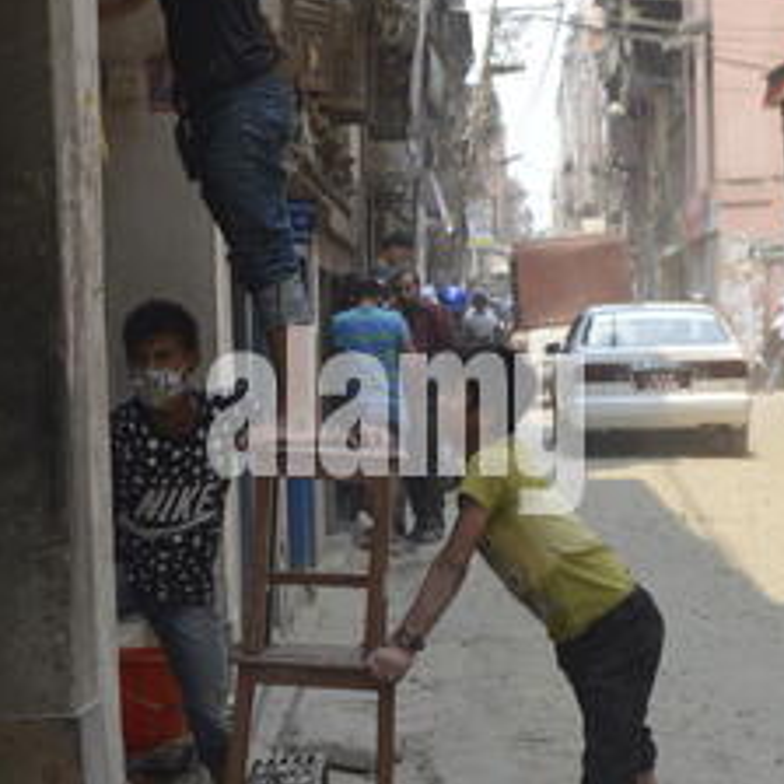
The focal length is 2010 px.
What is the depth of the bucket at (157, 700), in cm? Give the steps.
Opposite edges: (145, 645), (156, 751)
Real span: about 30.9 cm
Span in the image = sqrt((156 - 145)^2 + (751 - 645)^2) = 107 px
Depth = focal length * real span / span in the image = 2010 * 30.9 / 107 = 580.5 cm
